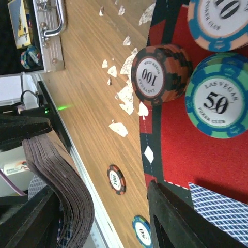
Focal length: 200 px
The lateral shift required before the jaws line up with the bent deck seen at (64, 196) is 0.017m left.
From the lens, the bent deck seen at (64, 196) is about 0.087m away.
